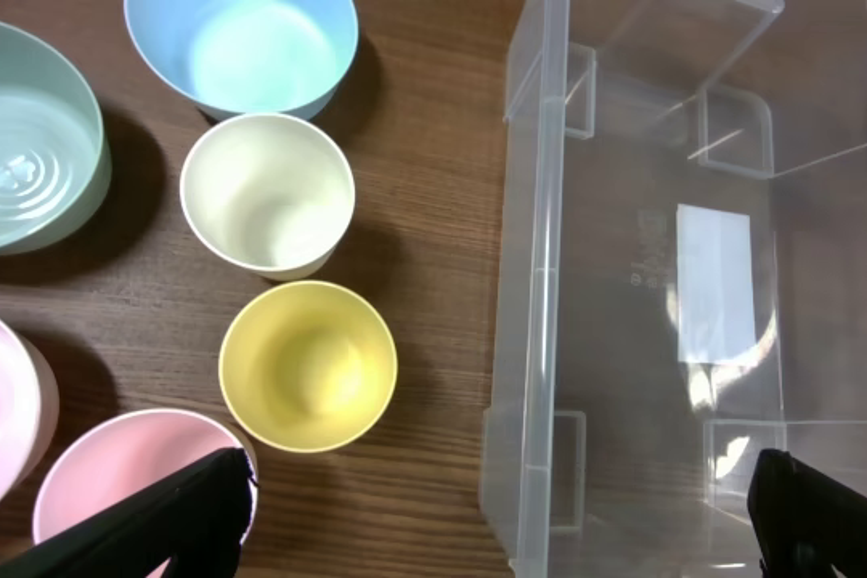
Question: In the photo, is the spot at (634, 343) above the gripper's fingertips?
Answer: Yes.

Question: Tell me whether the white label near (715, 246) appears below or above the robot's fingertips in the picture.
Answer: In the picture, the white label near (715, 246) is above the robot's fingertips.

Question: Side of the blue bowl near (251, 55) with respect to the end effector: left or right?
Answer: The blue bowl near (251, 55)? left.

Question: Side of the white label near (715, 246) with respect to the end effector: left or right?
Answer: The white label near (715, 246)? right.

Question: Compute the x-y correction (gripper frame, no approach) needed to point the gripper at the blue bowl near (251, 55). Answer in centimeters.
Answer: The sideways and vertical offset from the gripper's axis to the blue bowl near (251, 55) is 16.2 cm left and 6.2 cm up.

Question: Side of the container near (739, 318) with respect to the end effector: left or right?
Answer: The container near (739, 318)? right.

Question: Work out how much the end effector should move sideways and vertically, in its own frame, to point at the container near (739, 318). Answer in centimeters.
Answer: To line the gripper up with the container near (739, 318) in its own frame, it should move 18.4 cm right and 12.7 cm down.

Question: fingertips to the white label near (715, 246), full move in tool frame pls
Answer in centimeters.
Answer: It's 16.6 cm right, 7.7 cm down and 31.4 cm forward in the gripper's frame.

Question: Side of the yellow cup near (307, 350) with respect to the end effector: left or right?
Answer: The yellow cup near (307, 350)? left.

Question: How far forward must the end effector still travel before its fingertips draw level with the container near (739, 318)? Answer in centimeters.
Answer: Roughly 28.6 cm ahead of the tips.

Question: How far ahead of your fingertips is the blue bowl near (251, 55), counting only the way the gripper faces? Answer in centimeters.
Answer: Still 29.2 cm.

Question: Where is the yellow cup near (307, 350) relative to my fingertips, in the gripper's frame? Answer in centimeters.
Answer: Measured from the fingertips in gripper coordinates, the yellow cup near (307, 350) lies 11.6 cm left, 9.5 cm down and 18.9 cm forward.

